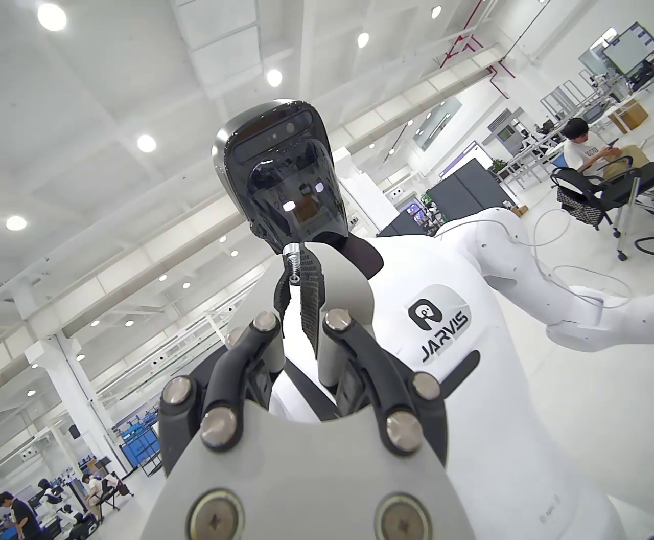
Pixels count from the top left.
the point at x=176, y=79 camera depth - 2.64 m
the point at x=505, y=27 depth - 3.41 m
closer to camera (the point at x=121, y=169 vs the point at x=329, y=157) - the point at x=329, y=157
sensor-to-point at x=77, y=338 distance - 4.59 m
